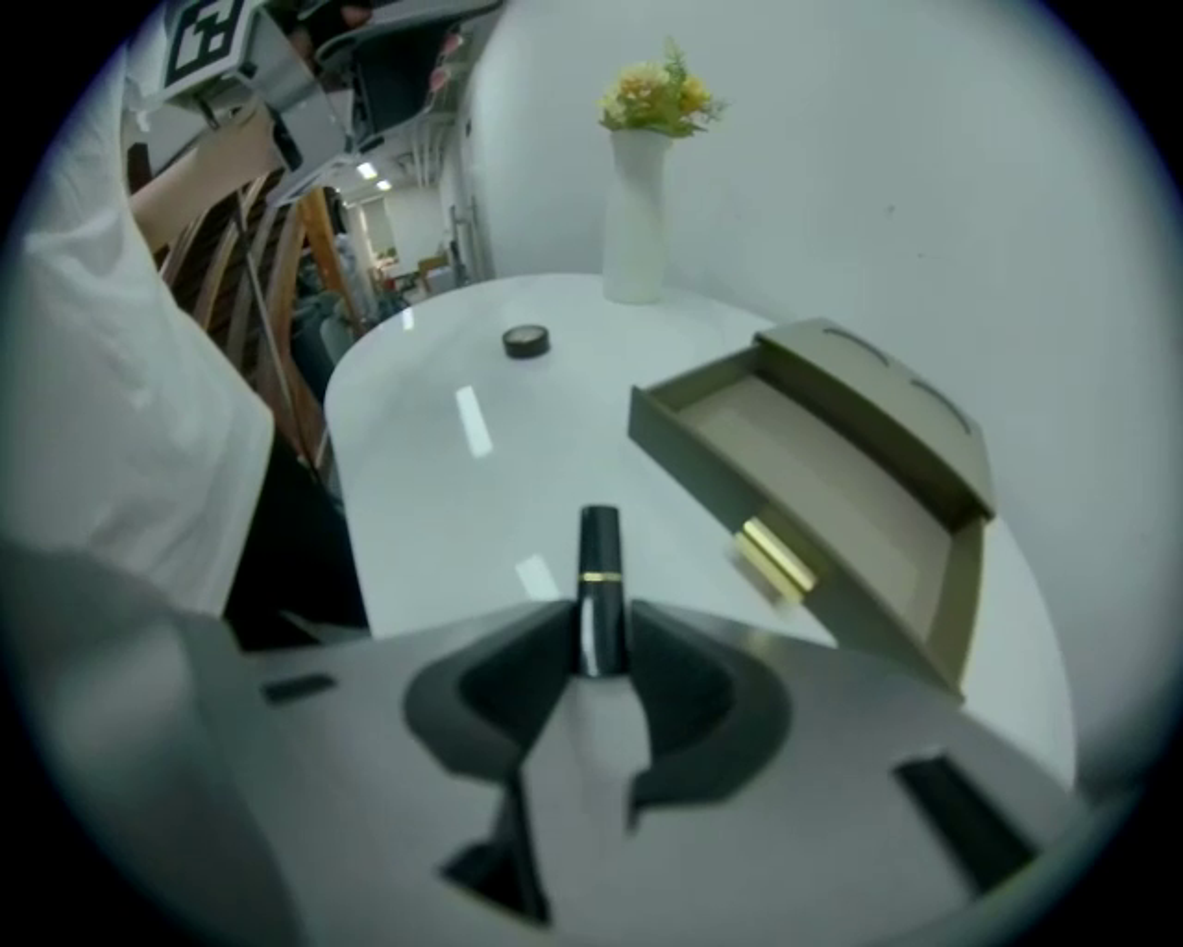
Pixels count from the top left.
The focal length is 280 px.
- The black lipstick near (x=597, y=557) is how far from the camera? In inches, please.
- Its depth is about 4.7 in.
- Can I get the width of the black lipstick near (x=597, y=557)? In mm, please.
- It measures about 19 mm.
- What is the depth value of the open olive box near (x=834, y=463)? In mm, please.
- Depth: 169 mm.
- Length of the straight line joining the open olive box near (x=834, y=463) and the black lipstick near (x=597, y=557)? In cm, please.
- Approximately 18.7 cm.
